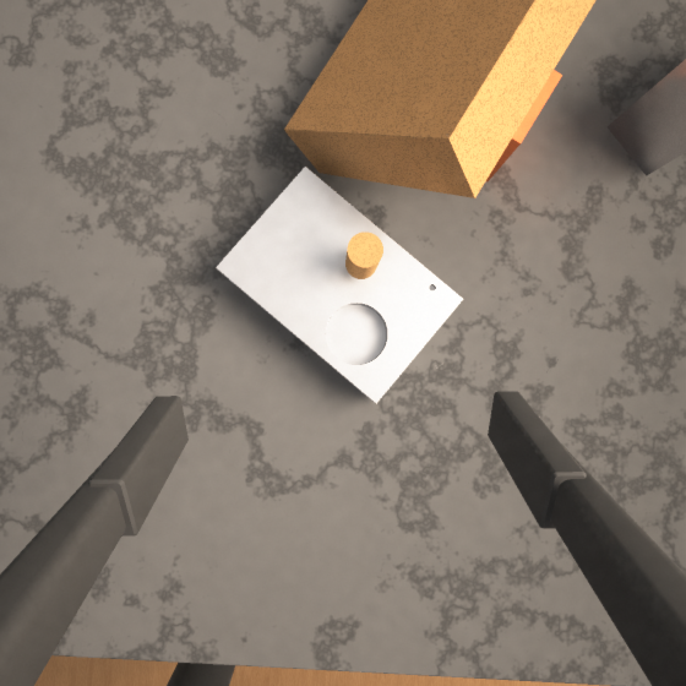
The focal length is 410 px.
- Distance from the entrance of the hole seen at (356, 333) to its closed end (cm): 0.9 cm
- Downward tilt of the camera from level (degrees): 87°
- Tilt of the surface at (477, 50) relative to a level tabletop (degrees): 40°
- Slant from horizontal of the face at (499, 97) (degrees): 50°
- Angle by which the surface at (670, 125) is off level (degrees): 90°
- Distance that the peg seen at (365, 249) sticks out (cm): 3.2 cm
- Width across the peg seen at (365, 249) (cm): 2.0 cm
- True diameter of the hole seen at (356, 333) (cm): 3.9 cm
